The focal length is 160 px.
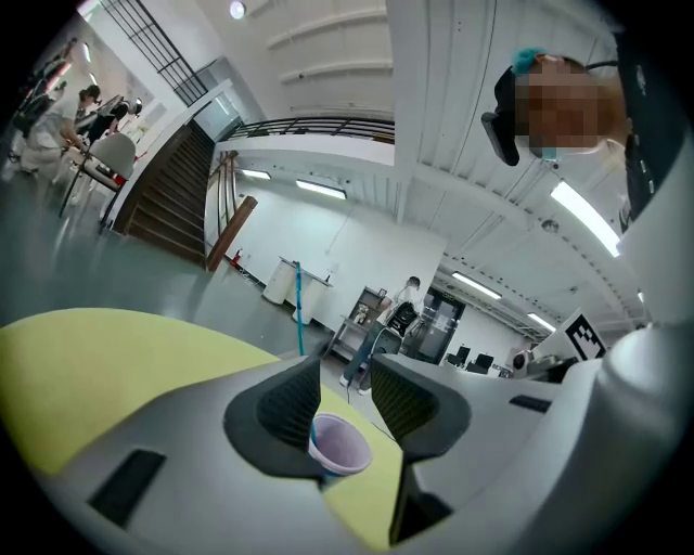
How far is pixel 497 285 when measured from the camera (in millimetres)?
2925

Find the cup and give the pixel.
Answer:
(338, 447)

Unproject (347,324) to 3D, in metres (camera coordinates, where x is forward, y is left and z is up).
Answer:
(2.413, -0.009, -0.732)

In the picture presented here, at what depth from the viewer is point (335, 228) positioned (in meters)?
3.14

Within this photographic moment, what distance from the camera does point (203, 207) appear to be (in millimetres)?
2212

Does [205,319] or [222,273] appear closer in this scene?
[205,319]

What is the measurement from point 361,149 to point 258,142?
2.45 meters

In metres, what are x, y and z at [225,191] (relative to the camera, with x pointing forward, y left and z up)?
(2.415, 2.258, 1.582)

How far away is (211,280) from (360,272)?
2248mm

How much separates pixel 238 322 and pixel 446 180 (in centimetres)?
269.1

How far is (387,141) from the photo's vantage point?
2.10 metres

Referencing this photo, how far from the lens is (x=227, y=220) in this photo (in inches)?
83.83

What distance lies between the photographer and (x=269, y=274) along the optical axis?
317.6 cm

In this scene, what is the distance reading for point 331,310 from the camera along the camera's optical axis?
2730 millimetres

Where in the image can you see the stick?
(299, 320)

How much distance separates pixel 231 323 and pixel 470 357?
234.67 inches

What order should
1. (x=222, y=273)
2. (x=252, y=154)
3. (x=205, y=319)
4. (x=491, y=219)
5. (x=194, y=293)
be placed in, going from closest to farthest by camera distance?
(x=205, y=319), (x=194, y=293), (x=491, y=219), (x=222, y=273), (x=252, y=154)

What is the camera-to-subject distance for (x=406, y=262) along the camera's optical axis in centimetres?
271.5

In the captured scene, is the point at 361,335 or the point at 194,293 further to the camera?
the point at 361,335
